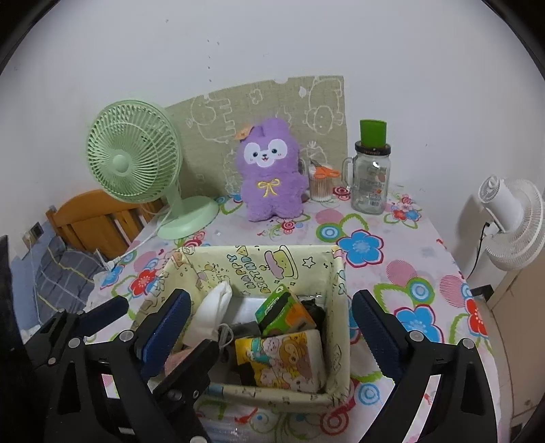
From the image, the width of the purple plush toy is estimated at 119 millimeters.
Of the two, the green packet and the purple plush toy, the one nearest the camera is the green packet.
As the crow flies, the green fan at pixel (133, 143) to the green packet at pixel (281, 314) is 339 millimeters.
